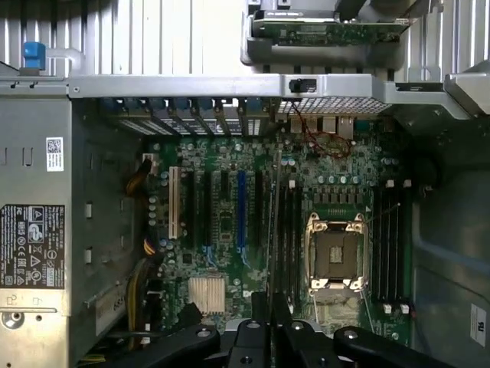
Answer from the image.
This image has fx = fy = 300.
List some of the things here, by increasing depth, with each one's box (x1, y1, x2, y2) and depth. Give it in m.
- blue plastic clip: [23, 41, 46, 71], 0.228 m
- blue plastic clip: [174, 97, 189, 110], 0.251 m
- blue plastic clip: [198, 98, 213, 110], 0.252 m
- green circuit board: [253, 11, 410, 46], 0.321 m
- black memory slot: [254, 171, 263, 248], 0.364 m
- red wire: [291, 103, 351, 159], 0.364 m
- black memory slot: [386, 188, 400, 303], 0.365 m
- black memory slot: [380, 191, 390, 302], 0.367 m
- blue expansion slot: [237, 171, 248, 266], 0.367 m
- black memory slot: [284, 189, 295, 301], 0.368 m
- black memory slot: [371, 188, 382, 301], 0.368 m
- black memory slot: [186, 172, 197, 248], 0.368 m
- black memory slot: [290, 187, 303, 311], 0.369 m
- silver CPU socket: [304, 212, 369, 294], 0.369 m
- black memory slot: [202, 172, 212, 246], 0.369 m
- black memory slot: [276, 186, 286, 292], 0.370 m
- black memory slot: [220, 171, 230, 200], 0.373 m
- green circuit board: [148, 121, 410, 344], 0.374 m

